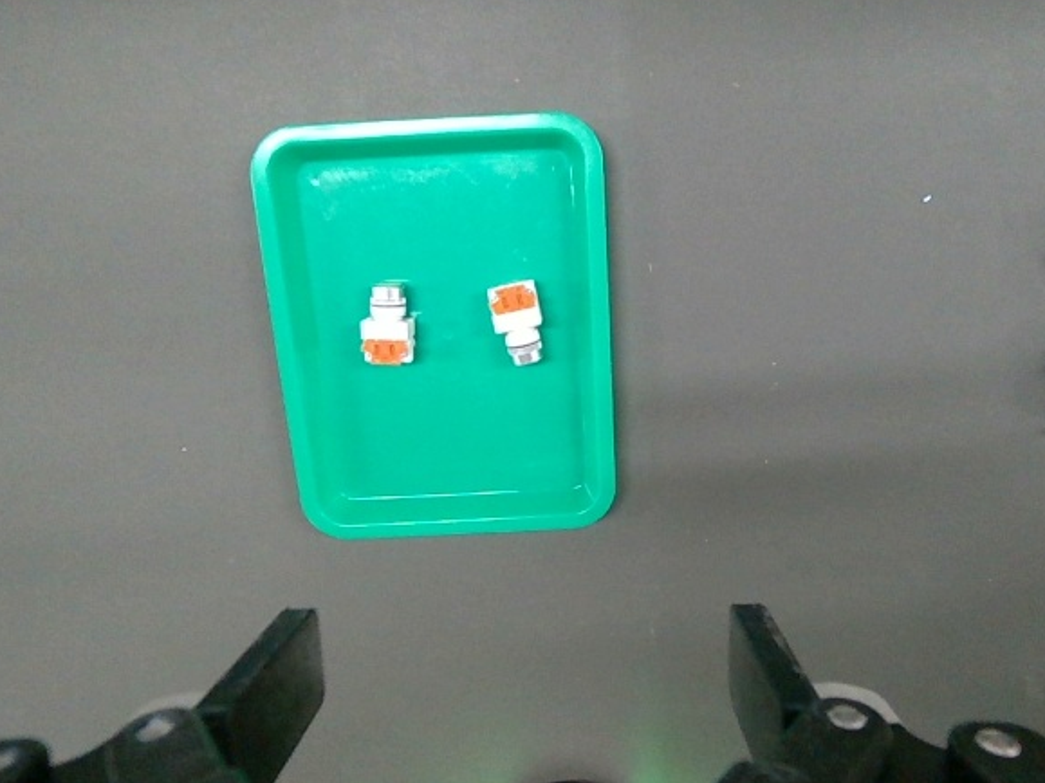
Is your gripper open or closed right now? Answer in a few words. Open, fingers wide apart
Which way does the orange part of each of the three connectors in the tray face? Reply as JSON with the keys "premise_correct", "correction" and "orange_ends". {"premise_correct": false, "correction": "There are two connectors in the tray, not three.", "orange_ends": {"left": "towards the bottom of the picture", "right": "towards the top of the picture"}}
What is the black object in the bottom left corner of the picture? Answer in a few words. One of your gripper fingers
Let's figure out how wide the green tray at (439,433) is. 264 mm
